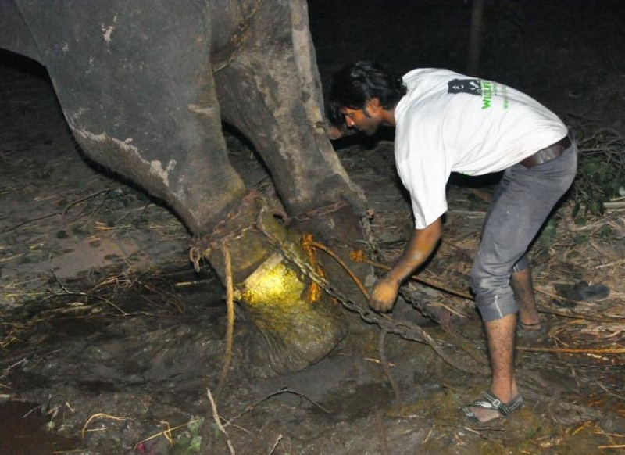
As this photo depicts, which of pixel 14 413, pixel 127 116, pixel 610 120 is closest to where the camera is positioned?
pixel 127 116

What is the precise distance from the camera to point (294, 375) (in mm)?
4191

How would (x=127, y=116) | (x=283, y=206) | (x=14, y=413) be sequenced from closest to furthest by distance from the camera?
(x=127, y=116)
(x=14, y=413)
(x=283, y=206)

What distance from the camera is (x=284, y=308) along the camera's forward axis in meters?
4.01

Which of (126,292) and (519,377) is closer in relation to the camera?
(519,377)

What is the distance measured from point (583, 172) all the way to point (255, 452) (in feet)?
11.8

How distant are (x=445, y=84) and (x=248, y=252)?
1345 millimetres

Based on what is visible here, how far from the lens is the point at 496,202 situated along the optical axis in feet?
12.2

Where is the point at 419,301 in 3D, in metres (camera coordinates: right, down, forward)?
(0.68, 0.47, 4.59)

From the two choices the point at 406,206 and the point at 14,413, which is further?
the point at 406,206

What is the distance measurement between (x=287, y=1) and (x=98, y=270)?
2705 millimetres

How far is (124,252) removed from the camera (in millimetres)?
5691

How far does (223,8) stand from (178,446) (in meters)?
2.22

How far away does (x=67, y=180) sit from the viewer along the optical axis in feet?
23.2

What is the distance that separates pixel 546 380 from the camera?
13.1ft

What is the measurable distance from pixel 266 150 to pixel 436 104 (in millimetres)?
1218

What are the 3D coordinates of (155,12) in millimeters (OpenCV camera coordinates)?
(-708, -969, 3270)

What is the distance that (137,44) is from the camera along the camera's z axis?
3.28 metres

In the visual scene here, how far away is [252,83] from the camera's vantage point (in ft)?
13.1

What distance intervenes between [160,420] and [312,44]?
2228 mm

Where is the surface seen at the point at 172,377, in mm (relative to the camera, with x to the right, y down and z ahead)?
(-830, 886, 4281)

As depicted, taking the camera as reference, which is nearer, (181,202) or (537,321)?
(181,202)

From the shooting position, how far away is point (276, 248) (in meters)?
3.89
